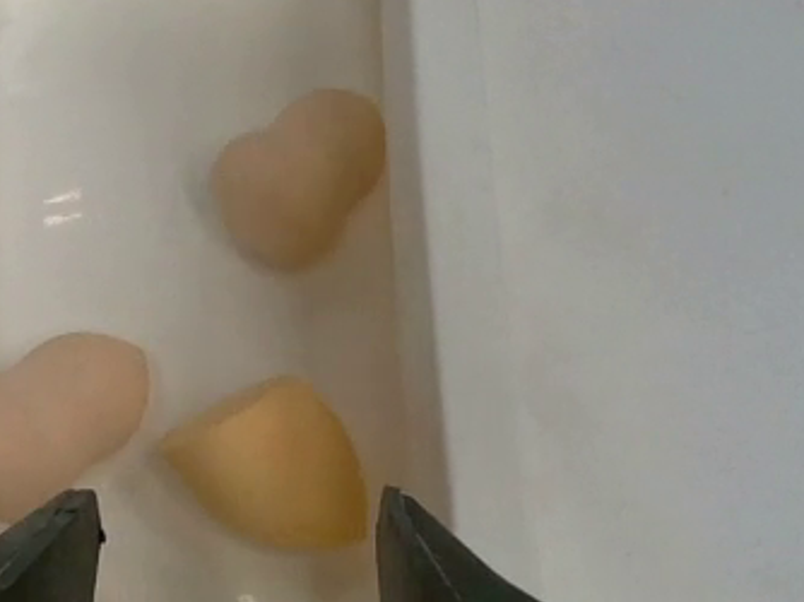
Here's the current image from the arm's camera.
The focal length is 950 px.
the small tan egg-shaped sponge at x=270, y=465 distance along gripper axis ... 55 millimetres
